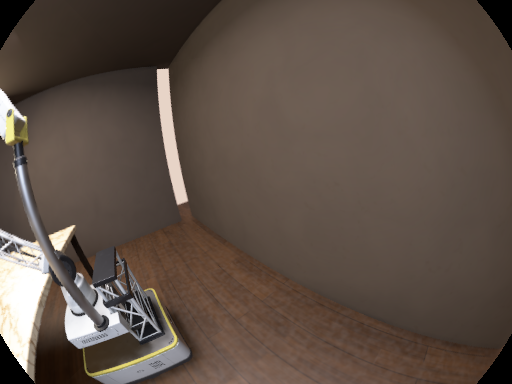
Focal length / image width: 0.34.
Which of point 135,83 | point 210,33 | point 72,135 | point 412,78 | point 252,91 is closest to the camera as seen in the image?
point 412,78

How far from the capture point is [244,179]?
4.448 ft

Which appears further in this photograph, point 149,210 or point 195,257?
point 149,210

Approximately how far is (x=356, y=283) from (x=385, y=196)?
56.7cm

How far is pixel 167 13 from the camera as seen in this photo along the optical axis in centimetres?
84.3

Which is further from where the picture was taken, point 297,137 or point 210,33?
point 210,33

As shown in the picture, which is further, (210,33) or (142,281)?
(142,281)

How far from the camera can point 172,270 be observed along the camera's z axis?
150.2 cm

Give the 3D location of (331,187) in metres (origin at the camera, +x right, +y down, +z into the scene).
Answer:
(0.378, -0.023, 0.827)

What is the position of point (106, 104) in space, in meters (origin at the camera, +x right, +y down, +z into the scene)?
(-1.973, -1.155, 1.524)

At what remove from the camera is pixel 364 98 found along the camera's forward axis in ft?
1.847

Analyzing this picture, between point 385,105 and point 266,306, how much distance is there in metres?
1.361

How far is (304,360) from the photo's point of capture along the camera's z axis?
2.076ft

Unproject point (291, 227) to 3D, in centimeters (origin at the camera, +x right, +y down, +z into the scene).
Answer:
(23.3, 23.3, 112.6)

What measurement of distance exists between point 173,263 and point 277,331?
1257 mm

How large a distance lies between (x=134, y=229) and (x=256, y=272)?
74.45 inches

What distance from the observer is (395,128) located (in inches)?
20.07

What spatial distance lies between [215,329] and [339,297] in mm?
861

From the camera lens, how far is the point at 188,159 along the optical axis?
2.153 m

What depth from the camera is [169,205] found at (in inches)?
95.87

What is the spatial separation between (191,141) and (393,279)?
2227mm

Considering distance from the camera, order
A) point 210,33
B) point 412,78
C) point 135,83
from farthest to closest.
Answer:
1. point 135,83
2. point 210,33
3. point 412,78

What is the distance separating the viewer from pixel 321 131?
2.539 ft
